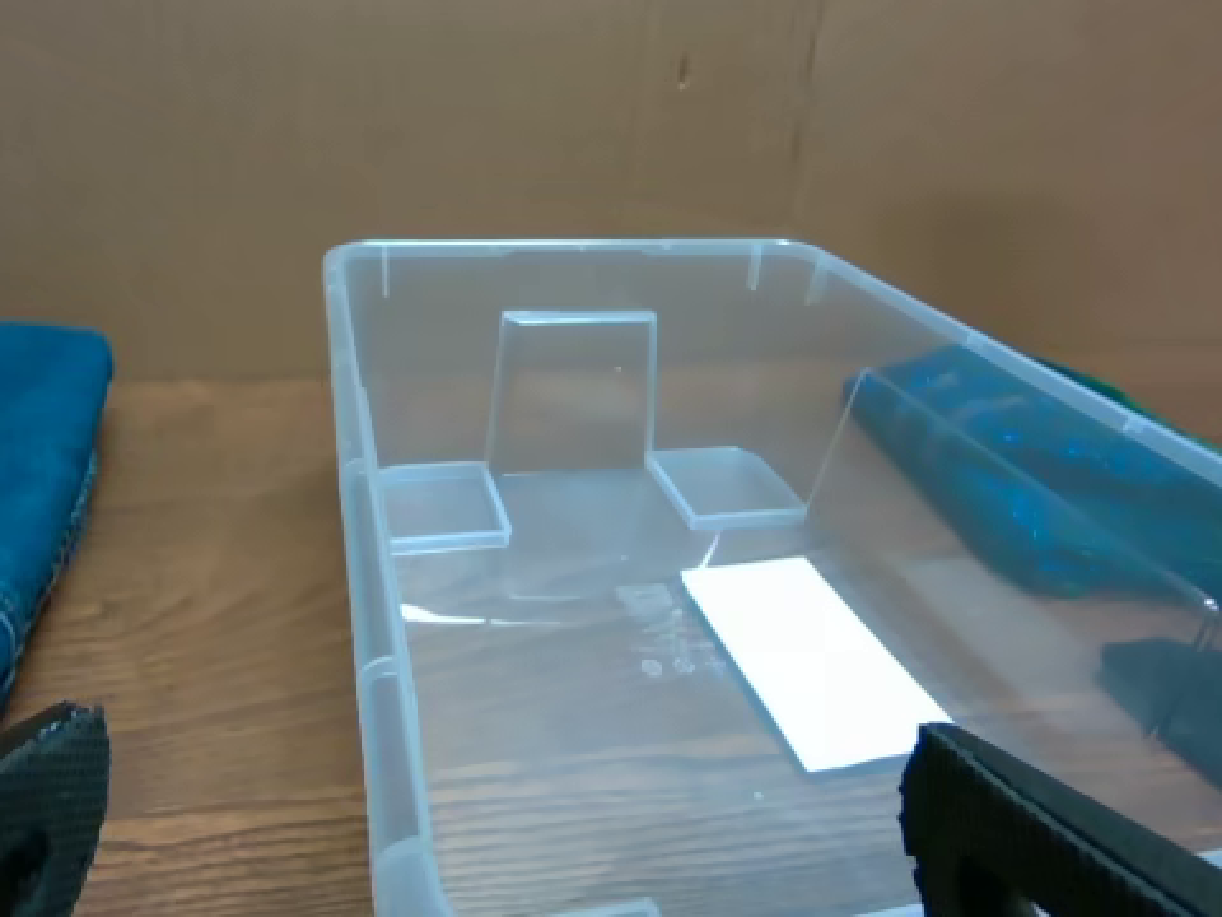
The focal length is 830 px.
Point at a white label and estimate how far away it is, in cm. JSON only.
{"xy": [846, 704], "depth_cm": 34.0}
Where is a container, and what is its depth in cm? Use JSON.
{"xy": [642, 416], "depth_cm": 48.7}
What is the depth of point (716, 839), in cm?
28.4
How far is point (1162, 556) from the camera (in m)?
0.292
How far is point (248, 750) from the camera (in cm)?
30.7
